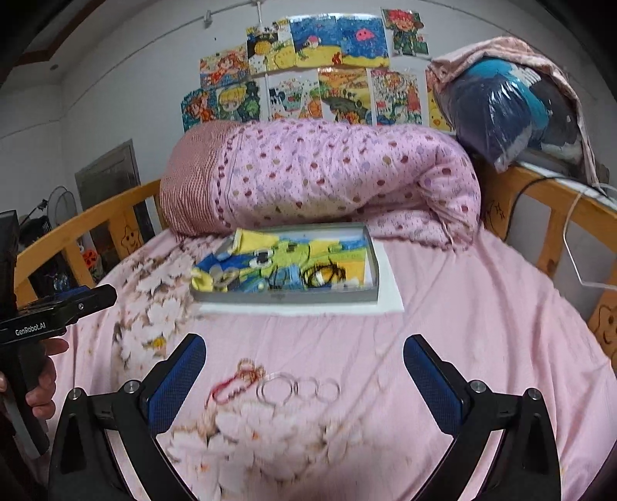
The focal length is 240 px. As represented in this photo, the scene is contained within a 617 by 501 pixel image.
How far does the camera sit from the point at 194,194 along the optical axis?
60.6 cm

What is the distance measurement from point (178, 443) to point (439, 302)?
1.345ft

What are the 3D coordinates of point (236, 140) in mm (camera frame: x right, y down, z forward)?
(-203, -384, 621)

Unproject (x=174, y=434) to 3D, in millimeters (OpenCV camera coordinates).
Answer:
(-154, 197, 198)

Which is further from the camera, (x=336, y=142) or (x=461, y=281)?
(x=336, y=142)

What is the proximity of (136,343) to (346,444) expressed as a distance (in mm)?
371

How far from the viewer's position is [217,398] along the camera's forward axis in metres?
0.251

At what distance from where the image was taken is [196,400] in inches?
9.65

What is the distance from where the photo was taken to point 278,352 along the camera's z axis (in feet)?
1.024

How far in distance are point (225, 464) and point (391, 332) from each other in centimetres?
27.3

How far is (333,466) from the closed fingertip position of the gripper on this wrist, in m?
0.159

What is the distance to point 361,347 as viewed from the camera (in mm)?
300

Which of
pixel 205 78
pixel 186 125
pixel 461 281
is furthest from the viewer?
pixel 186 125

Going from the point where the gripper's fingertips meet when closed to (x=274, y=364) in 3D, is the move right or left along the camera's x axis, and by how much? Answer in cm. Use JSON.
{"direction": "left", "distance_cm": 4.0}

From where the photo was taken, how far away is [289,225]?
62.6cm

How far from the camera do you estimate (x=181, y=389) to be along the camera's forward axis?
7.8cm

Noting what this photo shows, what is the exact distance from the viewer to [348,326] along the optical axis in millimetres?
340

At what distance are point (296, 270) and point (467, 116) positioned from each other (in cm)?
55.0

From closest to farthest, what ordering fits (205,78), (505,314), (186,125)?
1. (505,314)
2. (205,78)
3. (186,125)

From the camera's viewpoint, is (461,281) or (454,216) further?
(454,216)

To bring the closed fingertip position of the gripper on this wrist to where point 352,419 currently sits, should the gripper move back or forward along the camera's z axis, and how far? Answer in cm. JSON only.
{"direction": "forward", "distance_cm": 8.1}

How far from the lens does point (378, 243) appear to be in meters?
0.552

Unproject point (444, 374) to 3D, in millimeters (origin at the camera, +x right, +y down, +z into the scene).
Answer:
(52, 39, 71)

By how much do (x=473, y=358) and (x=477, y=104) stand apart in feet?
1.762

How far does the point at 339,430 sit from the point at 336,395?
1.85 inches

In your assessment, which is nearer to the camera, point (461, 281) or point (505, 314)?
point (505, 314)

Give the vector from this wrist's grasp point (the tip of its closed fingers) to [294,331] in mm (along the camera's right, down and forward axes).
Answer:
(-16, 57, 216)
